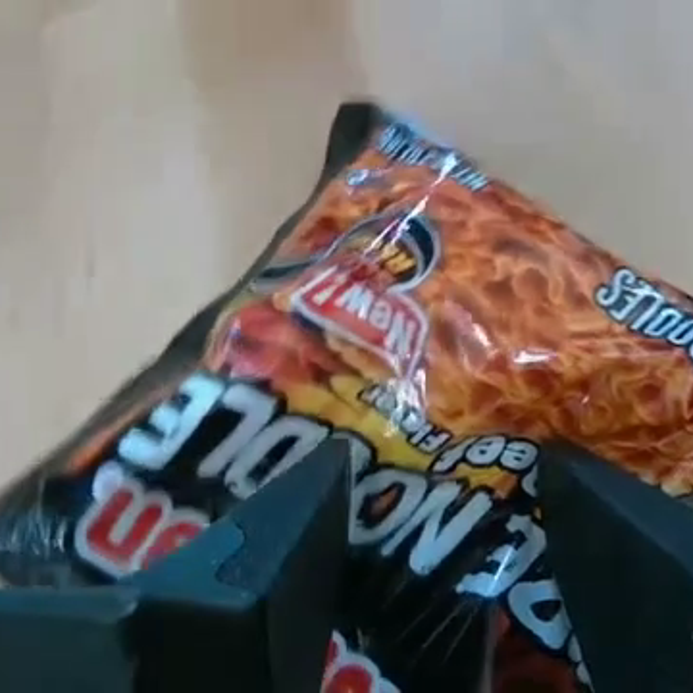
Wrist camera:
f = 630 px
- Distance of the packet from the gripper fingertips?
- 2.5 centimeters
